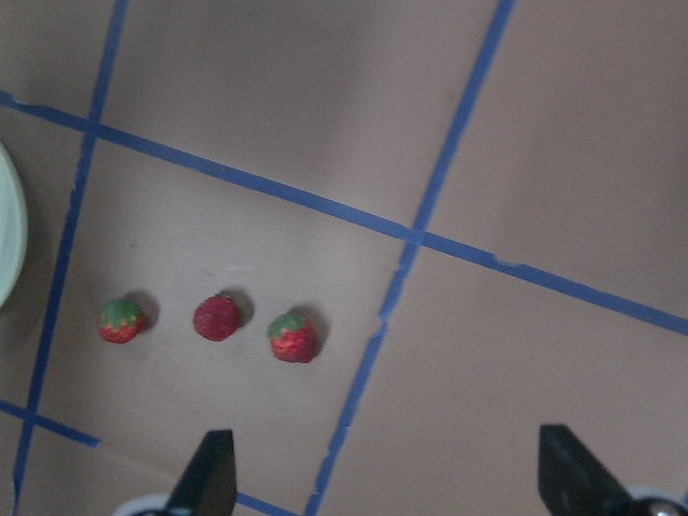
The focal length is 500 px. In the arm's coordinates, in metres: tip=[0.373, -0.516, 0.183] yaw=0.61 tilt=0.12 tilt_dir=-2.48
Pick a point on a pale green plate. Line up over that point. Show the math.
Pale green plate: pixel (13, 209)
Going straight down, the gripper lands at: (398, 313)
Gap right in the picture ≈ -0.272 m
Gap up in the picture ≈ 0.078 m
Picture right, in the arm's axes = (cos(yaw), sin(yaw)) = (cos(0.61), sin(0.61)) = (0.820, 0.573)
Picture up, in the arm's axes = (-sin(yaw), cos(yaw)) = (-0.573, 0.820)
Move = gap right × picture right + gap up × picture up = -0.272 × (0.820, 0.573) + 0.078 × (-0.573, 0.820) = (-0.268, -0.092) m
Target = tip + move = (0.373, -0.516) + (-0.268, -0.092) = (0.105, -0.608) m
Length of the move = √((-0.268)² + (-0.092)²) = 0.283 m
Lined up before the move (within 0.02 m)? 0.283 ≥ 0.02, so no
